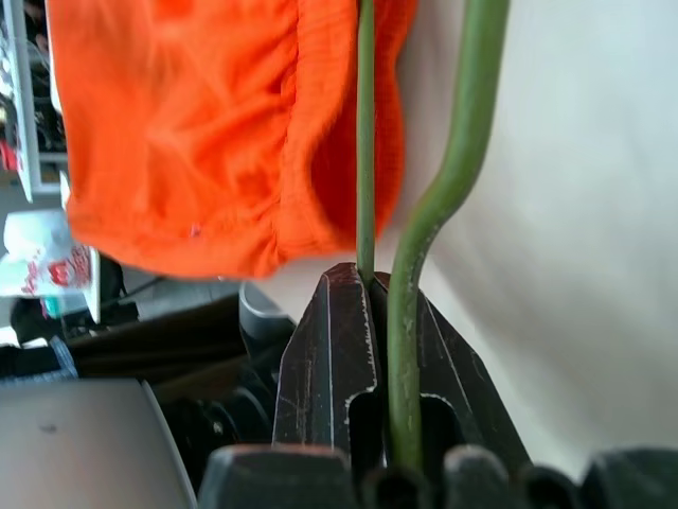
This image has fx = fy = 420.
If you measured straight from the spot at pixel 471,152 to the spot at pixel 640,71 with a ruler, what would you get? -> 6.1 cm.
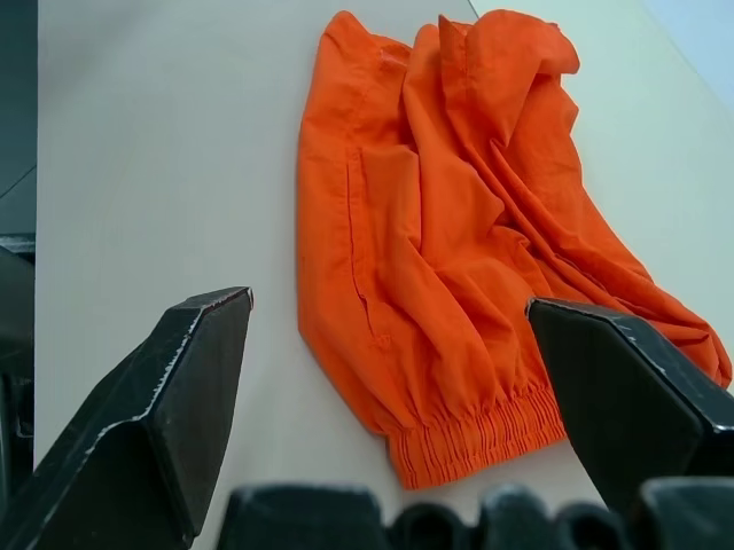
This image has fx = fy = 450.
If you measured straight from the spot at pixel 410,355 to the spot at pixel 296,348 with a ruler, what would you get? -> 6.0 cm.
